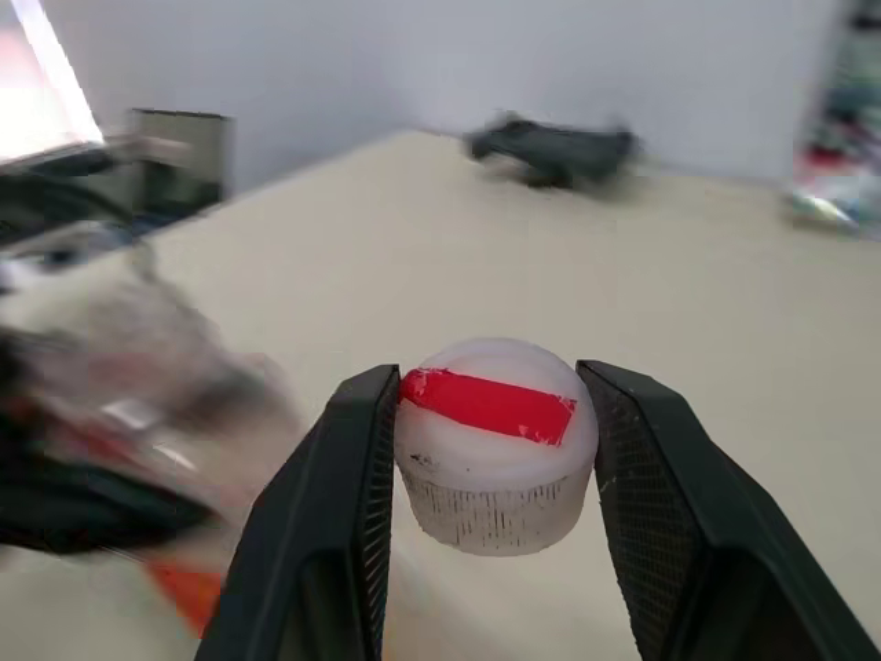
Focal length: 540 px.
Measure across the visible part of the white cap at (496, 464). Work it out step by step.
Physical span ≈ 3.6 cm
Edge pixels: (496, 339), (496, 555)
Span in the image = 555 − 339 = 216 px
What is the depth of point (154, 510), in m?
0.135
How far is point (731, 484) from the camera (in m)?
0.063
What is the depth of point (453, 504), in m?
0.084
